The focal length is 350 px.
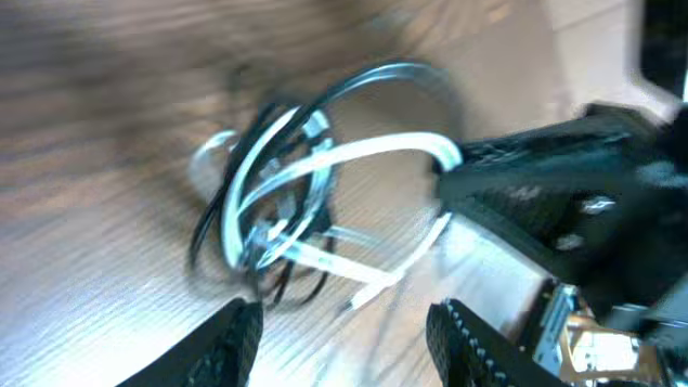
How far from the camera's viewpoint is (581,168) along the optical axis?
134 mm

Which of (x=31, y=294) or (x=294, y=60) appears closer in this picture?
(x=31, y=294)

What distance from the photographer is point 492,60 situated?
0.506m

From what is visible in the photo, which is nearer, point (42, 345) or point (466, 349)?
point (466, 349)

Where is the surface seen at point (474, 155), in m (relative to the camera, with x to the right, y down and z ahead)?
(0.057, -0.017, 0.155)

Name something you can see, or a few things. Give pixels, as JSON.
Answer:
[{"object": "coil", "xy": [286, 205]}]

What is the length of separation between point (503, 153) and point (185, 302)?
0.194m

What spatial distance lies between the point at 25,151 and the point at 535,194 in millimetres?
244

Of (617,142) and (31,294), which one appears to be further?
(31,294)

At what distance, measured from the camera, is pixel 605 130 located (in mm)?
150

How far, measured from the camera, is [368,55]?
33.8cm

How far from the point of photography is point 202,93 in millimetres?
232

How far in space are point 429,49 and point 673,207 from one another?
32.6cm

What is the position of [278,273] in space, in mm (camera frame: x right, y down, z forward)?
(-47, 58, 253)

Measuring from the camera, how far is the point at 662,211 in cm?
13.1

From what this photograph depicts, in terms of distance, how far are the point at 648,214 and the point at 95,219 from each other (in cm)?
25.7

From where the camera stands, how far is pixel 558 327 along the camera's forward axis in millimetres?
504

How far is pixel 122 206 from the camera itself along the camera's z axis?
19.7cm
